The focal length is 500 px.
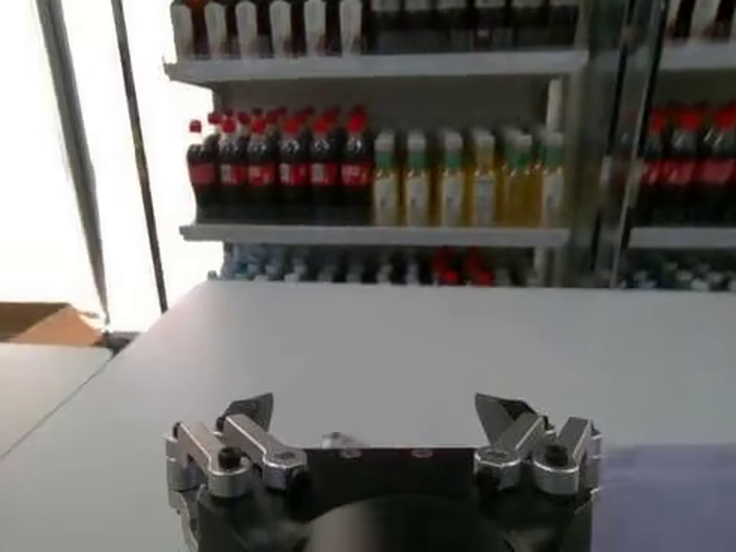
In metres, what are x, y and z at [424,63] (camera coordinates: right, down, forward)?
(0.116, -0.433, 1.023)

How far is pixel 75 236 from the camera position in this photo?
6.514 ft

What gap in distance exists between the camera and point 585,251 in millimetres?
1037

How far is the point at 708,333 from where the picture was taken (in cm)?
49.7

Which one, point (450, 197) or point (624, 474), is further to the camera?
point (450, 197)

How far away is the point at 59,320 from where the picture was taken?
6.404ft

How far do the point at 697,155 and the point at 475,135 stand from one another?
46.0cm

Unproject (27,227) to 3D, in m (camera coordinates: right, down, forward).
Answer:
(-1.415, -0.202, 1.983)

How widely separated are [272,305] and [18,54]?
6.065ft

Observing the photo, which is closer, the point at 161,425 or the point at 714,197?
the point at 161,425

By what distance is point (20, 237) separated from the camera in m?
2.004

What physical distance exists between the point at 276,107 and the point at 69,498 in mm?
1274

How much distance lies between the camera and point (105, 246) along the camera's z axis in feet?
6.491

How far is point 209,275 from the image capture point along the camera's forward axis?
4.236ft

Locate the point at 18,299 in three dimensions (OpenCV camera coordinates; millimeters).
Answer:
(-1553, 103, 2114)

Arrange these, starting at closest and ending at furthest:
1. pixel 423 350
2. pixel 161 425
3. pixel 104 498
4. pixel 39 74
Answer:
pixel 104 498 → pixel 161 425 → pixel 423 350 → pixel 39 74

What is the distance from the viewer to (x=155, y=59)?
160.2 cm

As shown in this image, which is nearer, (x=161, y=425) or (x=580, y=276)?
(x=161, y=425)

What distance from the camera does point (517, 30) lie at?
3.418 feet

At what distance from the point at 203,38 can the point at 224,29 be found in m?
0.058

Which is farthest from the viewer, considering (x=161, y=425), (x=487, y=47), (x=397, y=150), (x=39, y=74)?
(x=39, y=74)

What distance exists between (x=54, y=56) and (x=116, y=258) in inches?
30.24

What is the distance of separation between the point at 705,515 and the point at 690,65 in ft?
3.329
